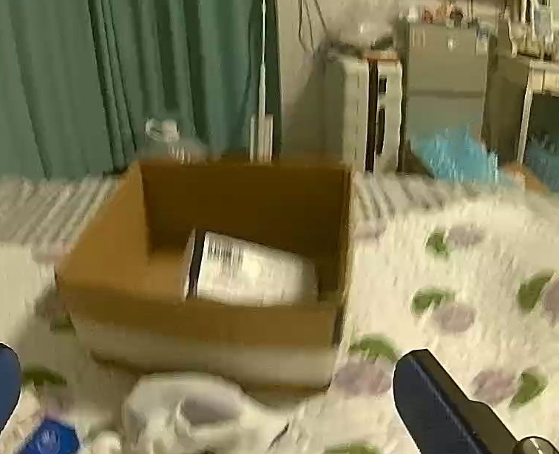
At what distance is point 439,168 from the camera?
161.9 cm

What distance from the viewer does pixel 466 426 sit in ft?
0.260

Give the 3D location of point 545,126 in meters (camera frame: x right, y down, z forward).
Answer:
(1.436, -0.509, 2.095)

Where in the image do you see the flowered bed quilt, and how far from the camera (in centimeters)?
(468, 312), 41.7 centimeters

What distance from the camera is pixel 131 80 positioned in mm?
2155

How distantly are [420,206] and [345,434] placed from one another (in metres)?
0.331

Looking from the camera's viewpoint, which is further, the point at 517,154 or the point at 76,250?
the point at 517,154

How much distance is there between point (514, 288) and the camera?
0.416 meters

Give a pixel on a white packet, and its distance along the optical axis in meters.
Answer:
(246, 273), 0.365 meters

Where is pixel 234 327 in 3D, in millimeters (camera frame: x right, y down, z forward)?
(-30, 69, 308)

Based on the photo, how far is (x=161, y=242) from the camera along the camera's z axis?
50.4 centimetres

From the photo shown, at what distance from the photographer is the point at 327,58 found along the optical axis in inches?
83.48

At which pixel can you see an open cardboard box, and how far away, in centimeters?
(210, 312), 30.1 centimeters

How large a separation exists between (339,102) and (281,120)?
463 millimetres

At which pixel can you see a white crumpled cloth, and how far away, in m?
[194,420], 0.267 m

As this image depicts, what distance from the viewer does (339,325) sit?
305 millimetres

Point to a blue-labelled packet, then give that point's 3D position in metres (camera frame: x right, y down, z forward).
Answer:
[50,441], at (-0.161, 0.159, 0.276)

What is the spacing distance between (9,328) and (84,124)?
177.1 centimetres

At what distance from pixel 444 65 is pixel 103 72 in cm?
161.2

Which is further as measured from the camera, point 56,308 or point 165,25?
point 165,25

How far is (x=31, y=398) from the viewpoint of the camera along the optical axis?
0.334 metres

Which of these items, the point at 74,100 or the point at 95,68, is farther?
the point at 95,68
